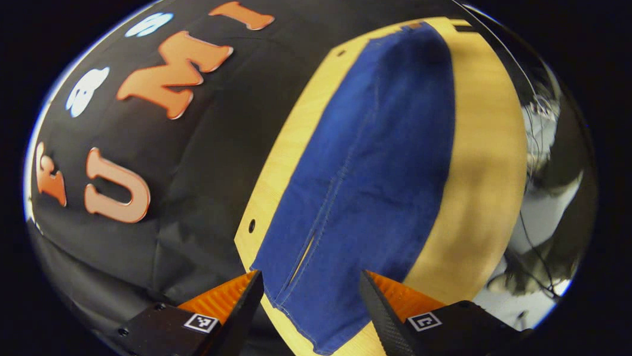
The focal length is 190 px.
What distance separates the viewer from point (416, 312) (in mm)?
68

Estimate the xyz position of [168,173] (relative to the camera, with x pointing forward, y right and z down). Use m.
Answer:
(0.494, -0.486, -0.031)

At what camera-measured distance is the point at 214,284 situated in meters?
0.58

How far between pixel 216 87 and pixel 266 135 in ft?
0.92

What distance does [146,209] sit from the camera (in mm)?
447

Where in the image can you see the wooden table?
[483,173]

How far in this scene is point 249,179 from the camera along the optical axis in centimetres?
69.2

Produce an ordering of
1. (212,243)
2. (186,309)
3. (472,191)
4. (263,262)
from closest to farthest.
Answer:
(186,309), (472,191), (263,262), (212,243)

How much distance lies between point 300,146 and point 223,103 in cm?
31.9

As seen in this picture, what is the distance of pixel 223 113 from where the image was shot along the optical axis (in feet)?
1.83

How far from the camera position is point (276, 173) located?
0.60m

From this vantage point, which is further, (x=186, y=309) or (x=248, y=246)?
(x=248, y=246)

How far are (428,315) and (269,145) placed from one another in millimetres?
724

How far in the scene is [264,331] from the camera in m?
0.54

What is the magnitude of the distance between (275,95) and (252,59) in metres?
0.19

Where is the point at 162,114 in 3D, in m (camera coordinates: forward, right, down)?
(0.427, -0.475, -0.243)

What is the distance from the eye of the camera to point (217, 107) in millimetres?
535
